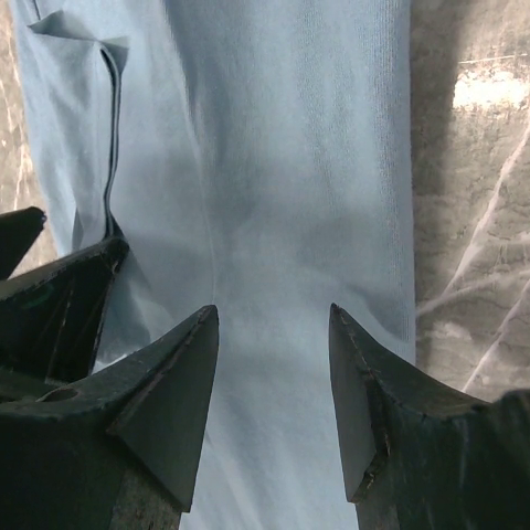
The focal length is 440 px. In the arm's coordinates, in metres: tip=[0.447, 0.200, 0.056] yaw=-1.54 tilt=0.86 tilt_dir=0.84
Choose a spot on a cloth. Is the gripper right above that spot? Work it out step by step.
Cloth: at (235, 129)
Where the gripper would land: (324, 290)
Offset right in the image ≈ -0.042 m
Offset up in the image ≈ 0.060 m
Image right, in the arm's axes = (cos(yaw), sin(yaw)) = (cos(-1.54), sin(-1.54)) = (0.031, -1.000)
Image up, in the arm's axes = (-sin(yaw), cos(yaw)) = (1.000, 0.031)
Move = offset right · image right + offset up · image up = -0.042 · (0.031, -1.000) + 0.060 · (1.000, 0.031) = (0.059, 0.044) m
Goal = tip + move = (0.447, 0.200) + (0.059, 0.044) = (0.506, 0.244) m
Distance to move = √(0.059² + 0.044²) = 0.074 m
Lined up (within 0.02 m)? 0.074 ≥ 0.02, so no
